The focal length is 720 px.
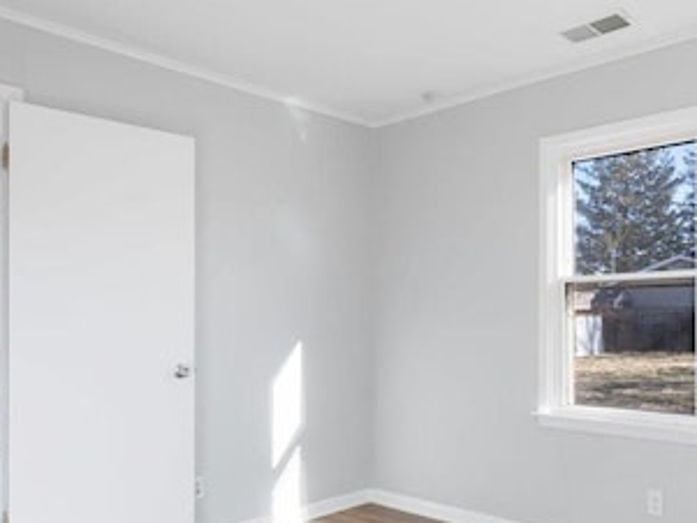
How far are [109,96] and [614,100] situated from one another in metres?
2.49

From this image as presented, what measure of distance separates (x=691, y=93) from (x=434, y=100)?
1.61 meters

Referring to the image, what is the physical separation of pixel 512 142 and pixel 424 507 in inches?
89.4

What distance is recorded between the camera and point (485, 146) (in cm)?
418

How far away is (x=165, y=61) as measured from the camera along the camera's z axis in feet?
13.1

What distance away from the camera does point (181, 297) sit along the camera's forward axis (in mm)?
3839

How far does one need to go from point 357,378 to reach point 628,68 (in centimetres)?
252

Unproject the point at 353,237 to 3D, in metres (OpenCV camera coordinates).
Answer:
(0.05, -0.15, 4.80)

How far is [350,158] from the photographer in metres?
4.84

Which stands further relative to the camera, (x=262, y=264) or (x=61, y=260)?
(x=262, y=264)

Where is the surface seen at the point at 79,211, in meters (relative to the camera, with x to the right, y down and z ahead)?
(-1.20, -0.21, 3.54)

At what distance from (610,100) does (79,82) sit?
2565 millimetres

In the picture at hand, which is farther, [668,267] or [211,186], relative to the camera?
[211,186]

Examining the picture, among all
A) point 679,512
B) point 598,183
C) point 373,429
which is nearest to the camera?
point 679,512

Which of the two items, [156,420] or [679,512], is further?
[156,420]

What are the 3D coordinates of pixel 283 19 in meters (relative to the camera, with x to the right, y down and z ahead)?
(-0.26, -1.07, 3.41)

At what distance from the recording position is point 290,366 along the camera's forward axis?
4406mm

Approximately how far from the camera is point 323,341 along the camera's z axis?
4.58m

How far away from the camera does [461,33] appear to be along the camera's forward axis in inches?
135

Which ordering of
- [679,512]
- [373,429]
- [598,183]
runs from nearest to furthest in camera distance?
[679,512]
[598,183]
[373,429]

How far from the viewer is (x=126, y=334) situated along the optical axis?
3639 mm

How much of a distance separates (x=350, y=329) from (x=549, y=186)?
166 centimetres

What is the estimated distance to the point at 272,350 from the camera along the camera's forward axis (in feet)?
14.2
